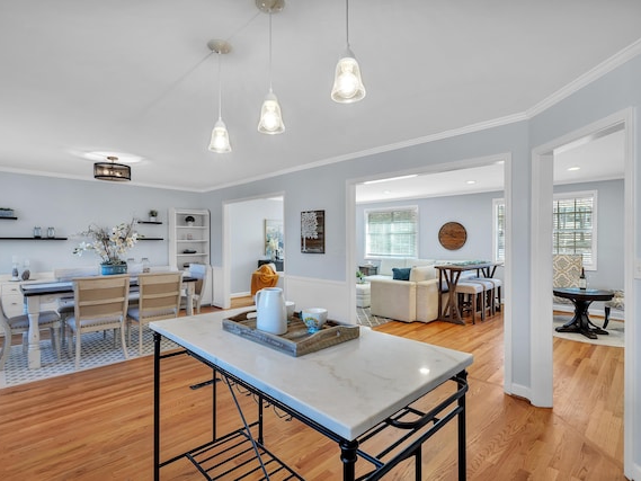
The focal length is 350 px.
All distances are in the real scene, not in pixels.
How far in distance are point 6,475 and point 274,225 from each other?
6.78m

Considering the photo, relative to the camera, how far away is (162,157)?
14.0 feet

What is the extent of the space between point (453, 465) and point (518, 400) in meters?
1.13

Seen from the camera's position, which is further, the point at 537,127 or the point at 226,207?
the point at 226,207

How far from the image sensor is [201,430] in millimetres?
2384

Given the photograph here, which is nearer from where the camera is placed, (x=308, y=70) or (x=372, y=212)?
(x=308, y=70)

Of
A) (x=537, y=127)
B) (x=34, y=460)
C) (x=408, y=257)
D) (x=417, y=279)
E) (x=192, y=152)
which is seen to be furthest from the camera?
(x=408, y=257)

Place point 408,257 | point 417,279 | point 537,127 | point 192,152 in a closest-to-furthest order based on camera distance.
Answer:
point 537,127, point 192,152, point 417,279, point 408,257

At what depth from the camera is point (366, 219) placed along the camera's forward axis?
9.44 meters

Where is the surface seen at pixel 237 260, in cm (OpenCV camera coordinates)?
(-187, 45, 776)

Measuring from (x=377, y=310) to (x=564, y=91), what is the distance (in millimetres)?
4155

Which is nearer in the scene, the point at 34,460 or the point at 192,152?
the point at 34,460

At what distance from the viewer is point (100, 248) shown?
4.09m

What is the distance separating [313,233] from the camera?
459 centimetres

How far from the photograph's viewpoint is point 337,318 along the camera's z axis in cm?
438

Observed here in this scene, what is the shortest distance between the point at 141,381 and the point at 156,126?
2331 millimetres

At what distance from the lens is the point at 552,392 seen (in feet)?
9.14

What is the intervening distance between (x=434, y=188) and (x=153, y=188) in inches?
212

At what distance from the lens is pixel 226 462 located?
2.04 meters

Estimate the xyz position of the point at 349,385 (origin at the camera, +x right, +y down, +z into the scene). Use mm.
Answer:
(90, 449, 1074)

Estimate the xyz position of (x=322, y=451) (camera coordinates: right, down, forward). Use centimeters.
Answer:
(1, 131, 216)

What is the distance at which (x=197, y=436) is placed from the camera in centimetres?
232

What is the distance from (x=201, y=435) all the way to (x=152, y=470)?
0.38 m
